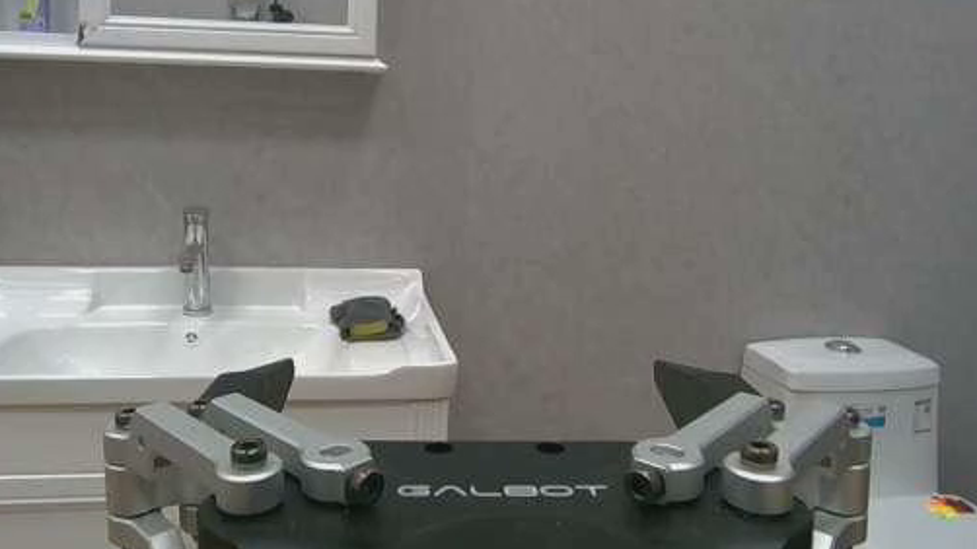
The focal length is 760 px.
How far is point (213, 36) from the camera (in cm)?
119.3
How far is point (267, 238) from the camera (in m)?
1.347
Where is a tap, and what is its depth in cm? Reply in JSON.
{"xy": [195, 257], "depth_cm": 125.6}
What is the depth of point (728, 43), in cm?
140.3
